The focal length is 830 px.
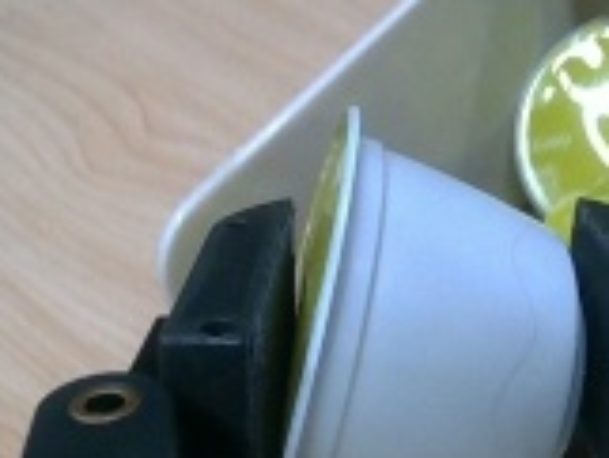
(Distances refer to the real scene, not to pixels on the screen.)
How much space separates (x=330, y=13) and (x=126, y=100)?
91mm

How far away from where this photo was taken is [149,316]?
24.9 cm

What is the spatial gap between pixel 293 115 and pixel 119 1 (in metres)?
0.27

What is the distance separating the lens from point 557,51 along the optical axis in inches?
7.04

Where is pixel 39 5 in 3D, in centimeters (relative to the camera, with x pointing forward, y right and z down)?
(37.8, -11.9, -10.1)

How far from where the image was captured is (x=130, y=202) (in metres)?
0.28

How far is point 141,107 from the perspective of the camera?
316 mm

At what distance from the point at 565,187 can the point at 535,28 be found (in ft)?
0.11

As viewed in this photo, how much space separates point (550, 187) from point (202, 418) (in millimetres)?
126

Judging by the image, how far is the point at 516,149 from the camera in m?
0.18

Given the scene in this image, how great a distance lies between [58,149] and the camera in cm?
30.8

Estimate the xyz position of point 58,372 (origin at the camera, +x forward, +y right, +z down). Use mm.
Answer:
(241, -70, 41)

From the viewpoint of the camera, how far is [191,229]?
101mm

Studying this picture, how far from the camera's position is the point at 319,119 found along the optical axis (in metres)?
0.13

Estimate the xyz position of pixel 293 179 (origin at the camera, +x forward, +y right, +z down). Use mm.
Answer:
(125, -1, -7)

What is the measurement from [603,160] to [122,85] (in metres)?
0.21

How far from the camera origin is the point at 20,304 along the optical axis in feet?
0.85
